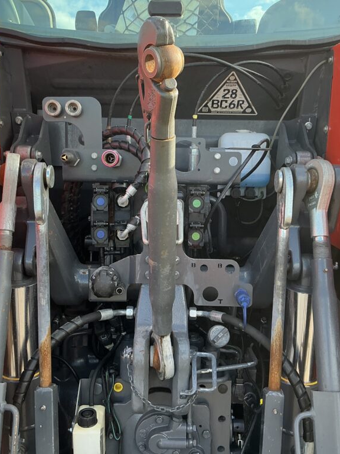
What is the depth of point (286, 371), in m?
1.070
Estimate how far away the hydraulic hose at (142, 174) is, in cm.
122.0
